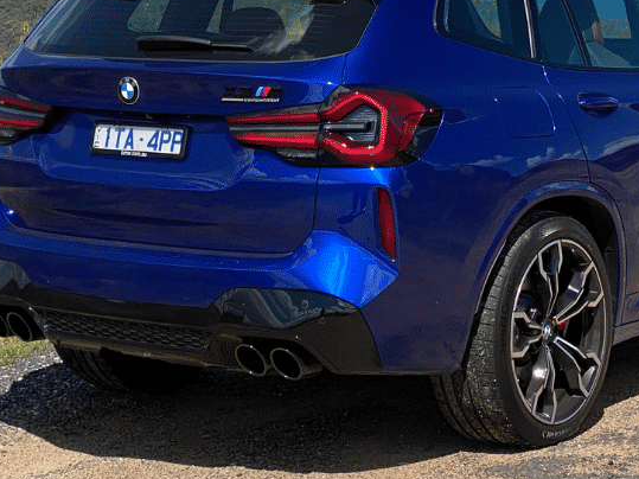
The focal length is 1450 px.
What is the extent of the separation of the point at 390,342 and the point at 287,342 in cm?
32

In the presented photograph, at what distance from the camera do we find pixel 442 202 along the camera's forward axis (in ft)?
14.8

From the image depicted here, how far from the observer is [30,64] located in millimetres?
5008

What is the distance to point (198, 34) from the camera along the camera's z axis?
185 inches

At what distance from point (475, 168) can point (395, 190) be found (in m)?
0.35

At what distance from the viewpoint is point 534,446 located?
16.9 ft

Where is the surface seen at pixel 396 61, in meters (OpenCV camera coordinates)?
(0.24, -0.55, 4.49)

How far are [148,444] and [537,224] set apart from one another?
5.40 feet

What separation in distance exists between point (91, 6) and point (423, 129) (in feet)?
4.43

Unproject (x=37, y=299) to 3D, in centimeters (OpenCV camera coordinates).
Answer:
(-93, 19, 492)

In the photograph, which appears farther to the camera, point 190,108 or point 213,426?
point 213,426

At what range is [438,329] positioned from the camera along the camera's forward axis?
15.2 feet

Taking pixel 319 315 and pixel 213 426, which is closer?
pixel 319 315

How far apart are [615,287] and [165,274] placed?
174 centimetres

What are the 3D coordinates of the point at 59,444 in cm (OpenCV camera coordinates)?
(-94, 74, 545)

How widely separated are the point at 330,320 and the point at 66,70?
4.13 ft

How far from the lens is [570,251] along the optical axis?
5.10 meters

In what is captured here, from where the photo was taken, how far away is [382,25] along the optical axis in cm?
453

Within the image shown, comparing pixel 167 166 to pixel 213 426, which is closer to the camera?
pixel 167 166

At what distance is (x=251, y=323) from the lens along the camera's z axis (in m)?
4.49

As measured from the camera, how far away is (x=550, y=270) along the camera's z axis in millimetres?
5033
